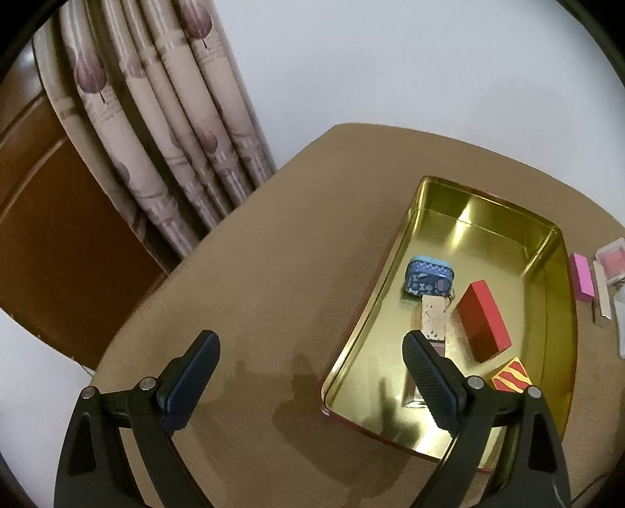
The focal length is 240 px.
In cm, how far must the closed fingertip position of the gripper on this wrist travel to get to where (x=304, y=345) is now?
6.4

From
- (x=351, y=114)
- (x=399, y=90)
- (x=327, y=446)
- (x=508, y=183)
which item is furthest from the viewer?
(x=351, y=114)

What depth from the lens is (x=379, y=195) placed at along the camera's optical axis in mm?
281

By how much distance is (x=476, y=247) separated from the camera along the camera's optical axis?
200mm

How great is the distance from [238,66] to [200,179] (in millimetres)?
360

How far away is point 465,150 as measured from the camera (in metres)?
0.310

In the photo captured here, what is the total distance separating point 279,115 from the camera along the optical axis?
570 millimetres

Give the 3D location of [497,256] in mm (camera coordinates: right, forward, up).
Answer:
(190, 189, 8)

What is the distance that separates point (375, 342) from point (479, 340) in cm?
8.4

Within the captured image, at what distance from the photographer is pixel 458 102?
0.297m

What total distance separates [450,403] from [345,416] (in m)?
0.105

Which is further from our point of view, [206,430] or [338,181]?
[338,181]

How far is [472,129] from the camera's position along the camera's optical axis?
12.54 inches

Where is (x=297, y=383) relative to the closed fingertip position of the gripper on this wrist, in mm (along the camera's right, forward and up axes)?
(-10, 37, -57)

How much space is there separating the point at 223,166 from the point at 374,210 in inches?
21.75

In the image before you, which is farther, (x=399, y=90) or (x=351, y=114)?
(x=351, y=114)

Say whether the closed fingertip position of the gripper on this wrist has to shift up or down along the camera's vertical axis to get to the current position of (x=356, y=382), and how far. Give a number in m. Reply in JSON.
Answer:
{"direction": "down", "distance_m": 0.052}

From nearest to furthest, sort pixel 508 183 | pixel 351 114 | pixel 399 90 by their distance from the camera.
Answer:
pixel 508 183, pixel 399 90, pixel 351 114

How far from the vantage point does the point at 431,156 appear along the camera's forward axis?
312 mm

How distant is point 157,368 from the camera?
19.0 cm

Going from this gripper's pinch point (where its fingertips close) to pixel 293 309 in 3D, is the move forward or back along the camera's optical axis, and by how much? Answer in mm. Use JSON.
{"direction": "forward", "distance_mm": 80}

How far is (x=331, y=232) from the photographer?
0.850 feet

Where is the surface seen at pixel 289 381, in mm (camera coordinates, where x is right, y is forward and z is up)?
(-16, 170, -91)

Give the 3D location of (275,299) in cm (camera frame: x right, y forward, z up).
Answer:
(-3.3, 22.0, -3.3)

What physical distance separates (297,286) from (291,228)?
3.29 inches

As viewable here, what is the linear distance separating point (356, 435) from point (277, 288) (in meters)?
0.149
